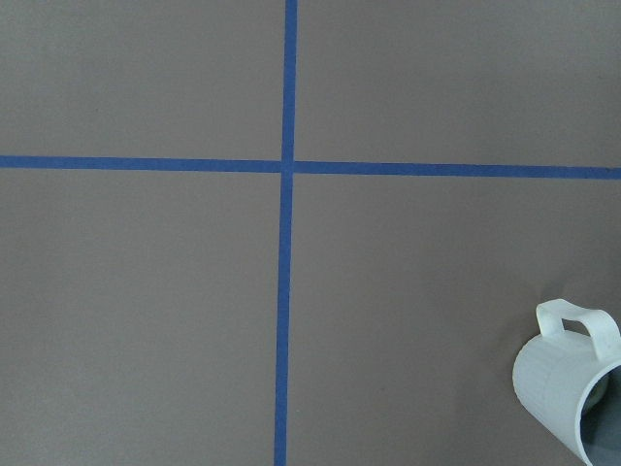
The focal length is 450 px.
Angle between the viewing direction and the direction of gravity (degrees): 0°
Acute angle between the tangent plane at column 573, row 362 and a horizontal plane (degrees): 87°
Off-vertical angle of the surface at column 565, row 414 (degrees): 4°
